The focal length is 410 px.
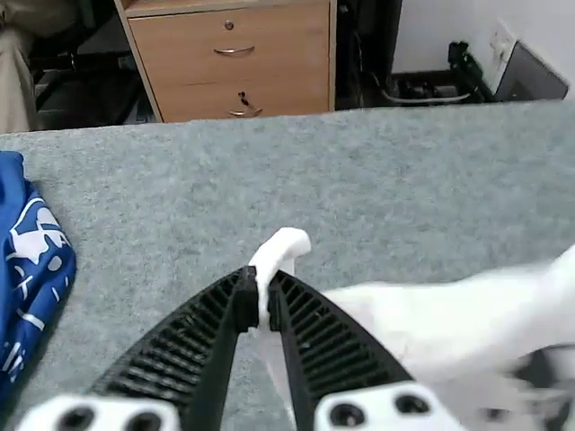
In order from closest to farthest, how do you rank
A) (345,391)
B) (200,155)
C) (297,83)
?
(345,391) < (200,155) < (297,83)

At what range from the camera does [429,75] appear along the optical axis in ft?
4.040

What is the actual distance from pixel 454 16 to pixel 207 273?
1.142 meters

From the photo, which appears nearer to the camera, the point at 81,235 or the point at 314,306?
the point at 314,306

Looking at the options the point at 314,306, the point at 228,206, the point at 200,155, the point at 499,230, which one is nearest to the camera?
the point at 314,306

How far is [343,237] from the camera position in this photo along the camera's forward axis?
0.328 metres

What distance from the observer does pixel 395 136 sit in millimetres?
408

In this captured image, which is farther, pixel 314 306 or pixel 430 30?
pixel 430 30

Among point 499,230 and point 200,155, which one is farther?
point 200,155

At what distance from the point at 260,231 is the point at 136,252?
0.106 meters

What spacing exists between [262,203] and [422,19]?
41.19 inches

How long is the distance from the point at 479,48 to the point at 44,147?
1058mm

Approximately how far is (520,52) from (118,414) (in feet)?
3.600

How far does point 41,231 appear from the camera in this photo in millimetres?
371

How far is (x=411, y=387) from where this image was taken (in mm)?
77

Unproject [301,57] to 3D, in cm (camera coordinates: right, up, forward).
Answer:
(6.2, 37.7, 100.8)

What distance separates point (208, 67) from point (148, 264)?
0.828 metres

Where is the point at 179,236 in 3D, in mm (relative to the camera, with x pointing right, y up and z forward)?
(-83, -22, 351)

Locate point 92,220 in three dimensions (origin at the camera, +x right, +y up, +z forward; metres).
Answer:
(-0.171, -0.009, 0.382)

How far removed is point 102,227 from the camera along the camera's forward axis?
0.372 m

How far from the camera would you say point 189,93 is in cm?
110.8

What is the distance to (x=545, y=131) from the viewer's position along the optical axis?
38.5 cm

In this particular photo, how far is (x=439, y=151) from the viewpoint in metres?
0.385
